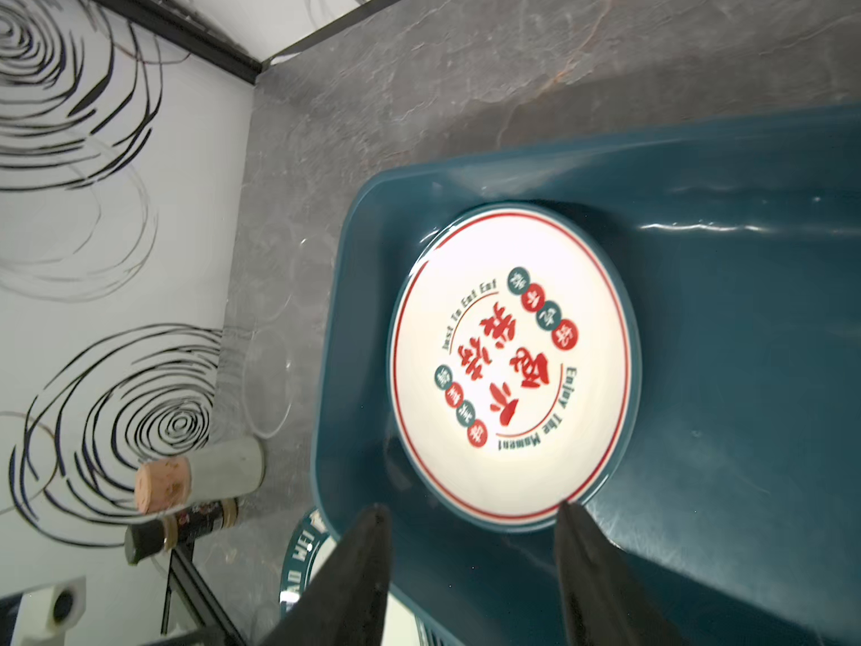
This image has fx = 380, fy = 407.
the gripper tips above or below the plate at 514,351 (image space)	Below.
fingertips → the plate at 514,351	16.5cm.
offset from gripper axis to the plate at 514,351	Right 3.2cm, down 5.4cm.
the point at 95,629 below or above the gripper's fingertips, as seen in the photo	Below.
